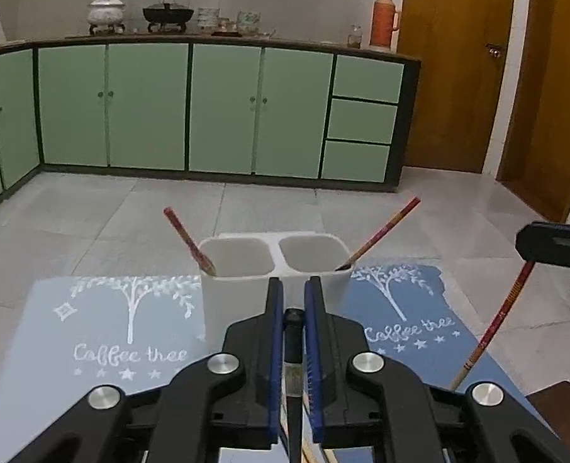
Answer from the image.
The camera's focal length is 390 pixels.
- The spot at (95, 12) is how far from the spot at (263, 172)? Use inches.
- 53.7 inches.
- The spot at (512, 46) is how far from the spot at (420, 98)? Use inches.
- 34.0 inches.
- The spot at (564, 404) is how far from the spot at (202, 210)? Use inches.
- 63.3 inches.
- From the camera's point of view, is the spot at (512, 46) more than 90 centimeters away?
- Yes.
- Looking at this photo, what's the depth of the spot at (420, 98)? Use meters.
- 2.438 meters.
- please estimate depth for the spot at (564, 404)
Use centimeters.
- 61.1 centimeters.
